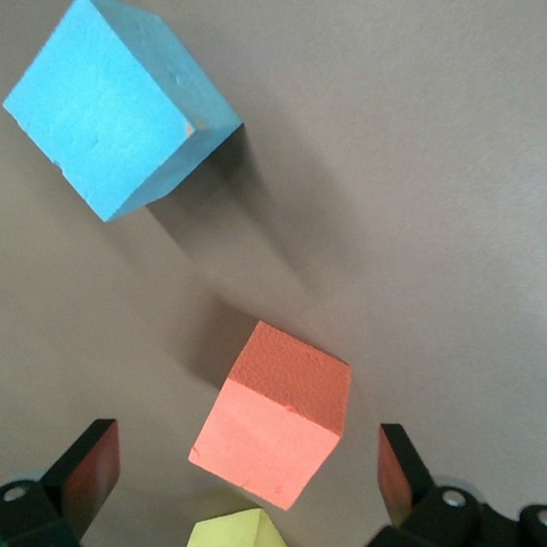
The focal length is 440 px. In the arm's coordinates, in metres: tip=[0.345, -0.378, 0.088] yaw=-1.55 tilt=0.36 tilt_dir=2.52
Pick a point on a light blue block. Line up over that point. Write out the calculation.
Light blue block: at (120, 108)
Going straight down, the gripper lands at: (295, 326)
Error right in the picture ~ -0.057 m
Error up in the picture ~ 0.118 m
Picture right, in the arm's axes = (cos(yaw), sin(yaw)) = (cos(-1.55), sin(-1.55)) = (0.021, -1.000)
Picture up, in the arm's axes = (-sin(yaw), cos(yaw)) = (1.000, 0.021)
Move = error right * picture right + error up * picture up = -0.057 * (0.021, -1.000) + 0.118 * (1.000, 0.021) = (0.117, 0.059) m
Goal = tip + move = (0.345, -0.378) + (0.117, 0.059) = (0.462, -0.319) m
Distance to move = sqrt(0.117**2 + 0.059**2) = 0.131 m
Lined up before the move (within 0.02 m)? 0.131 >= 0.02, so no
